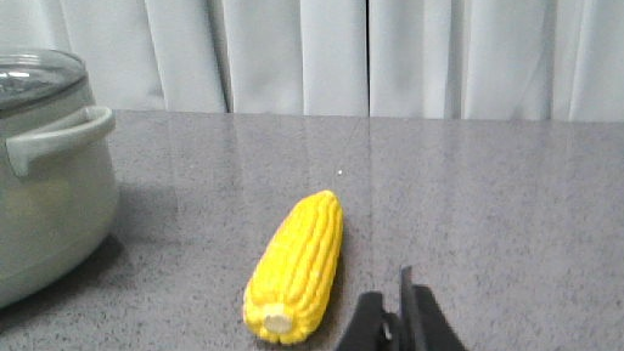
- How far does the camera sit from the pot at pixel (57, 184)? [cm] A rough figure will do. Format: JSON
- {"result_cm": 40}
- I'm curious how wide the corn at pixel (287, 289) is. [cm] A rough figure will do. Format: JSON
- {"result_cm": 5}
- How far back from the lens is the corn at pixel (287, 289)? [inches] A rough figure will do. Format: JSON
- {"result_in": 14}
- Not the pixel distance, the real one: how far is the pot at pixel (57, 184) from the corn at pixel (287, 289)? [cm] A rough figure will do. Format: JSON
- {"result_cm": 18}
